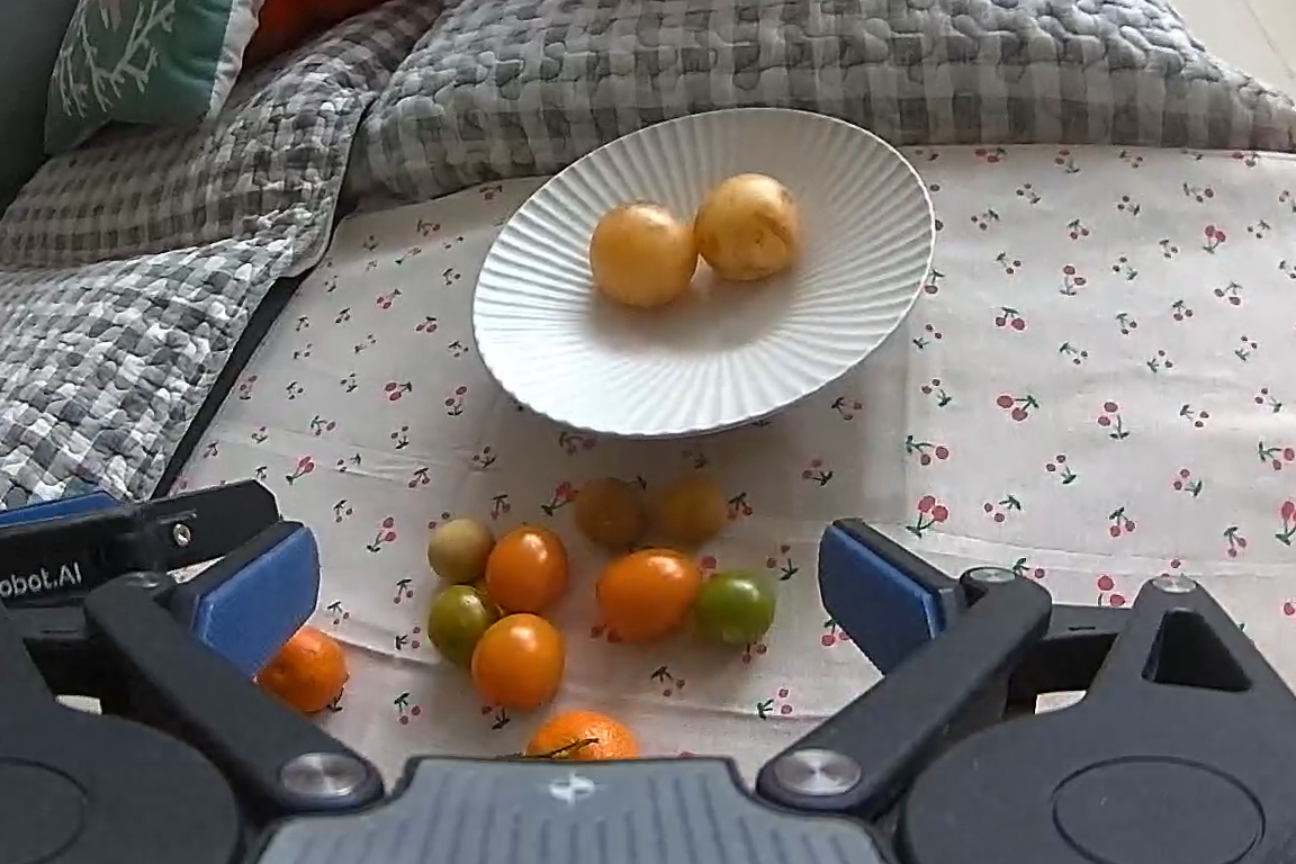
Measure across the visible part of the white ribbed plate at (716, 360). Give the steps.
Physical span ≈ 21.0 cm
Edge pixels: (474, 336), (930, 209)
Span in the image = √((930 - 474)² + (336 - 209)²) = 473 px
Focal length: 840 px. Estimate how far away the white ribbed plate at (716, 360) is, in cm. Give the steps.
Distance = focal length · physical span / span in the image = 840 · 21.0 / 473 = 37.3 cm
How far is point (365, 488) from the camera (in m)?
0.40
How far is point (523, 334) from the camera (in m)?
0.38
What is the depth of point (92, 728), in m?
0.06
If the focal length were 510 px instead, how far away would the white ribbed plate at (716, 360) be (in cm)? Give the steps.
Distance = focal length · physical span / span in the image = 510 · 21.0 / 473 = 22.6 cm
